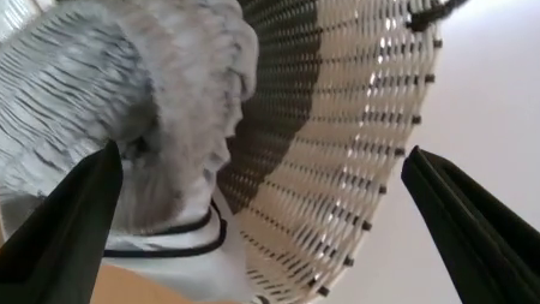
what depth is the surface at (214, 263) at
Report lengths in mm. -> about 234 millimeters
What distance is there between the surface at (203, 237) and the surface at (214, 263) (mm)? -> about 20 millimeters
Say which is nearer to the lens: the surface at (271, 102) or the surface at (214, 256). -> the surface at (214, 256)
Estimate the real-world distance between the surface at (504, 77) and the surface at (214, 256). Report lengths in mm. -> about 608 millimeters
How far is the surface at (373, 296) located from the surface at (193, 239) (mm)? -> about 511 millimeters
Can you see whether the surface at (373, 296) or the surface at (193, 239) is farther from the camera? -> the surface at (373, 296)
